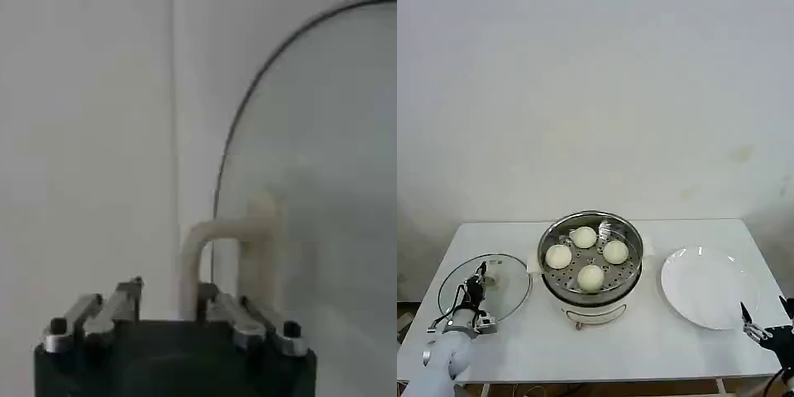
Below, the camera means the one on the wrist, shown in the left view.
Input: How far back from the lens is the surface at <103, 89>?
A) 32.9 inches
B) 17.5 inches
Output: B
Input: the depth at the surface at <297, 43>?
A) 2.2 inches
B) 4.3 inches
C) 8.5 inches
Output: C
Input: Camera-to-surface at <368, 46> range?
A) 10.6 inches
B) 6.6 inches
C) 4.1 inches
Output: B
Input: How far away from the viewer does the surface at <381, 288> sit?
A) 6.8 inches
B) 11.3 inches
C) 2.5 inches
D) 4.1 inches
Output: A
